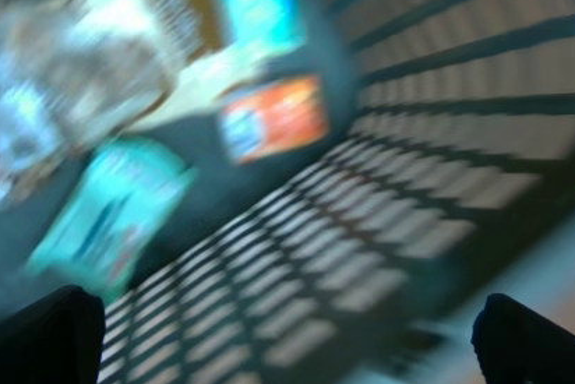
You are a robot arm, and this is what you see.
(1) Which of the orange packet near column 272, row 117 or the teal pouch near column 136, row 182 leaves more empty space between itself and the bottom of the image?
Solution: the orange packet
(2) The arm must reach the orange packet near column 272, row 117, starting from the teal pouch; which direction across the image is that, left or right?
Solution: right
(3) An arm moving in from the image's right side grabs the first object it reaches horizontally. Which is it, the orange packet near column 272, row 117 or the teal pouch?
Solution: the orange packet
